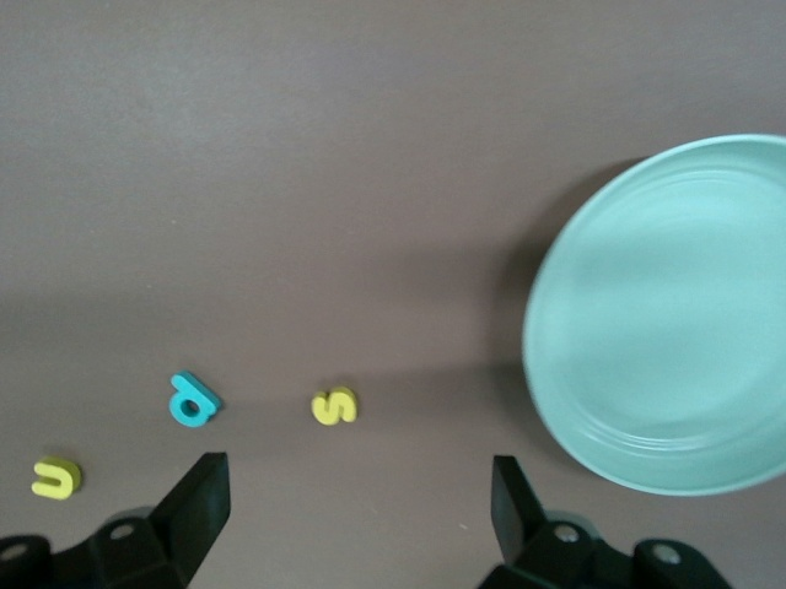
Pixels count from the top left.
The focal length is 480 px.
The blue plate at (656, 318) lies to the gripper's right.
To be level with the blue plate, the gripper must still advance 105mm.
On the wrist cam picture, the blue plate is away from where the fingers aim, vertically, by 35mm up.
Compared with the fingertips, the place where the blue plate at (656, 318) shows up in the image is higher.
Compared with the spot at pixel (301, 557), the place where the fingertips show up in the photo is higher.
